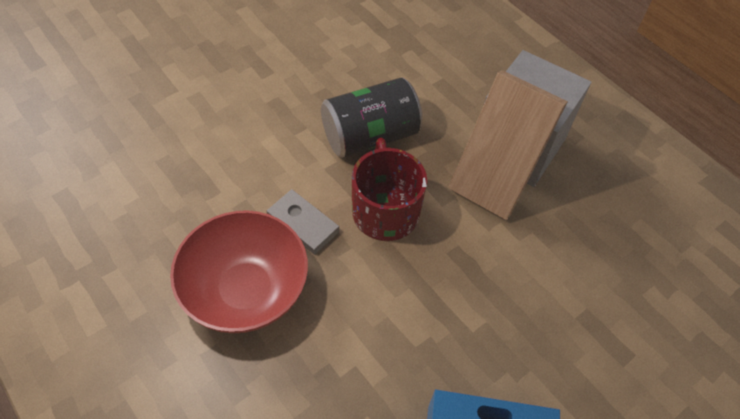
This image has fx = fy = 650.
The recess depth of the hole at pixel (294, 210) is 7 mm.
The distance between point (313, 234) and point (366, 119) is 151 mm.
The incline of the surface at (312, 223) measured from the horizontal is 0°.
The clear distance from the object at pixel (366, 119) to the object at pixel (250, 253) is 125 mm.
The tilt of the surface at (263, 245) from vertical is 49°.
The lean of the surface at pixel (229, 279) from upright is 90°.
